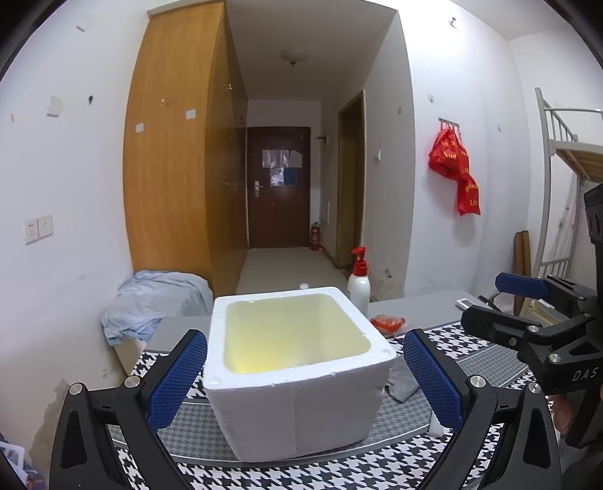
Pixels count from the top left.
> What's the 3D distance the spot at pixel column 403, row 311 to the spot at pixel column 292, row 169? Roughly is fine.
353 centimetres
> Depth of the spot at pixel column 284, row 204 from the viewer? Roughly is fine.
388 centimetres
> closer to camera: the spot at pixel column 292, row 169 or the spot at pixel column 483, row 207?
the spot at pixel column 483, row 207
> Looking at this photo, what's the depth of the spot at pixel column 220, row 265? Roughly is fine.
170 centimetres
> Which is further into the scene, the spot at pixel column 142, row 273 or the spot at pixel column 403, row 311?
the spot at pixel column 142, row 273
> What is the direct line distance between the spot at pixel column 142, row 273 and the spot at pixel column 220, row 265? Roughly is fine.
60 centimetres
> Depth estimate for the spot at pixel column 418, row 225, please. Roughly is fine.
140 centimetres
